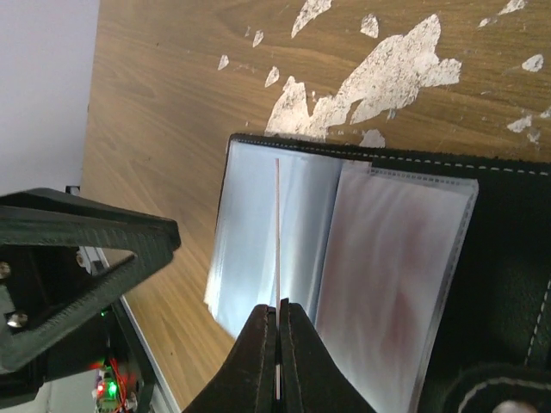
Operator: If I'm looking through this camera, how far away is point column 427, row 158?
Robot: 10.3 centimetres
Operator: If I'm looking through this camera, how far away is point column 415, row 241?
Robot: 10.2 centimetres
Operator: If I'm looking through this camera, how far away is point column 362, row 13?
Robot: 12.9 centimetres
